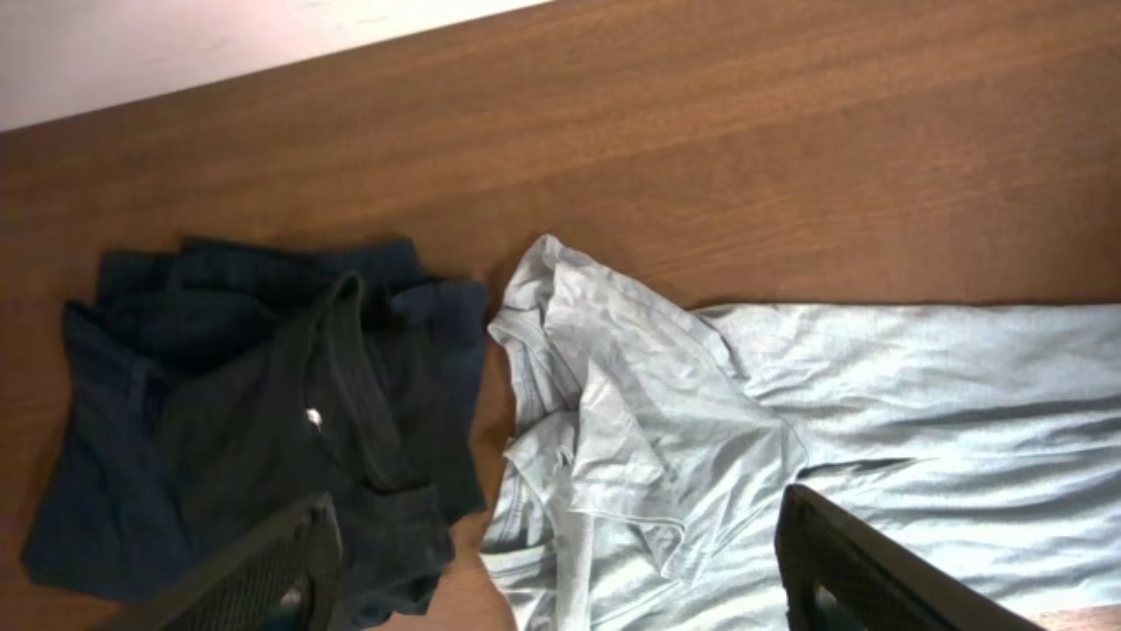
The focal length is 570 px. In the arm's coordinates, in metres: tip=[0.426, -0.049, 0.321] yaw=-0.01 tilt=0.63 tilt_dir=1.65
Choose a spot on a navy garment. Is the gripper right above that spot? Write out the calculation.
Navy garment: pixel (197, 307)
Spot straight below the gripper: (586, 442)
Gap right in the picture ≈ -0.271 m
Gap up in the picture ≈ 0.087 m
Picture right, in the arm's axes = (cos(yaw), sin(yaw)) = (cos(-0.01), sin(-0.01)) = (1.000, -0.010)
Picture up, in the arm's axes = (-sin(yaw), cos(yaw)) = (0.010, 1.000)
Move = gap right * picture right + gap up * picture up = -0.271 * (1.000, -0.010) + 0.087 * (0.010, 1.000) = (-0.270, 0.090) m
Goal = tip + move = (0.426, -0.049) + (-0.270, 0.090) = (0.156, 0.041) m
Length of the move = sqrt((-0.270)^2 + 0.090^2) = 0.285 m
Lined up (within 0.02 m)? 0.285 >= 0.02, so no
